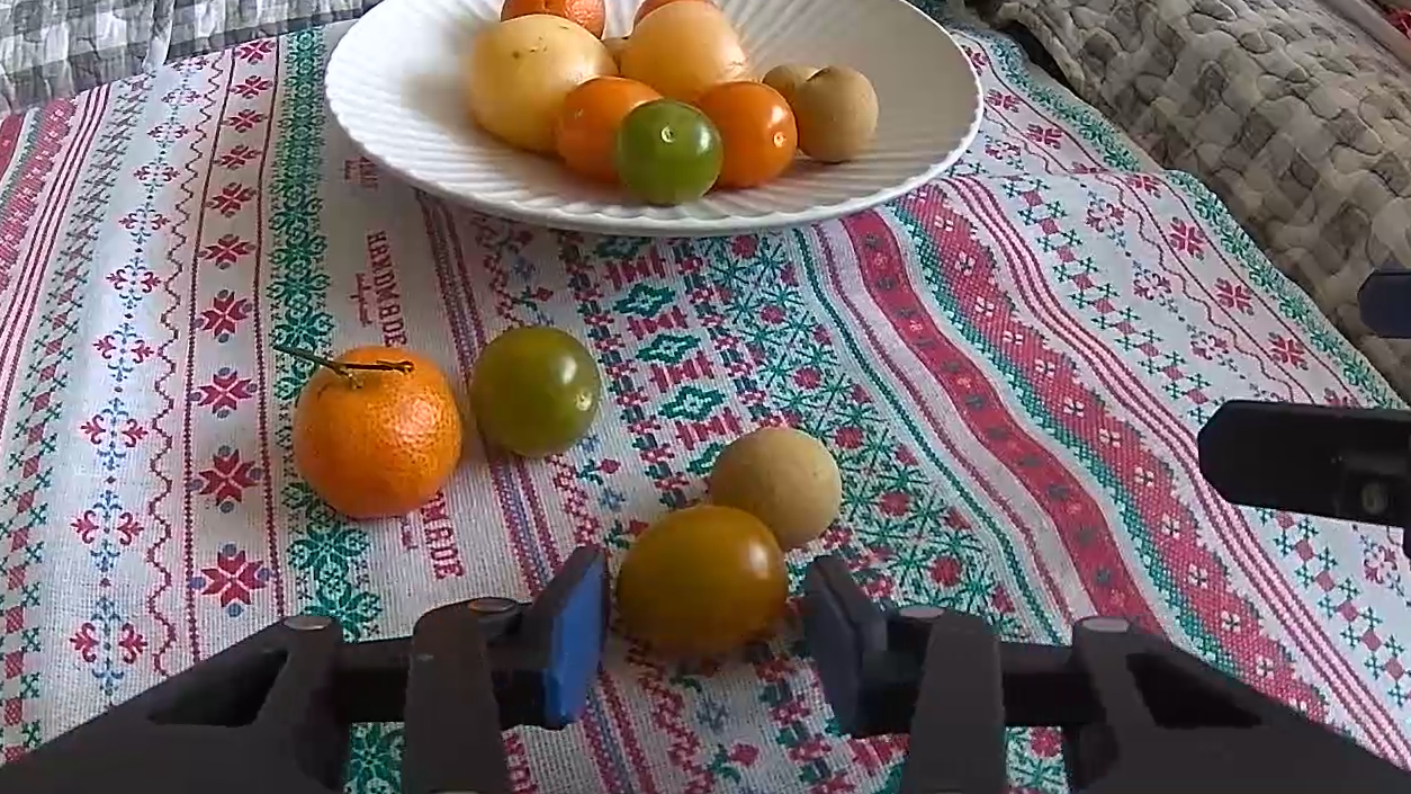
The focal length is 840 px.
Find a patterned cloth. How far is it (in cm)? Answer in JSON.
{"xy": [70, 503], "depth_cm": 15.6}
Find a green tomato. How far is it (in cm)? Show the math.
Location: (671, 153)
Endpoints: (617, 152), (721, 152)
Size in pixels = 721 - 617 = 104 px
Physical size: about 2.6 cm
Distance from the camera = focal length * physical size / size in pixels = 840 * 2.6 / 104 = 21.0 cm
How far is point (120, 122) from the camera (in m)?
0.270
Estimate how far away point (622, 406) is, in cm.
20.5
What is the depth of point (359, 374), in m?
0.166
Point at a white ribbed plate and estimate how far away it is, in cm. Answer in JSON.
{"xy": [395, 92], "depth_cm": 24.3}
